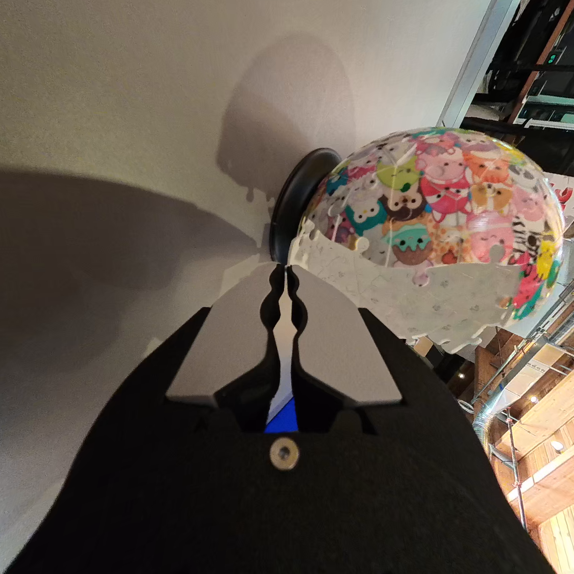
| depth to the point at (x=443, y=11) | 19.0 cm. |
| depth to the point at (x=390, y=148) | 11.0 cm. |
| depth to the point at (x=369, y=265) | 10.9 cm. |
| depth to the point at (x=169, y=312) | 11.5 cm. |
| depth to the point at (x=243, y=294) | 10.1 cm. |
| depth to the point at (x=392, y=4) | 13.8 cm. |
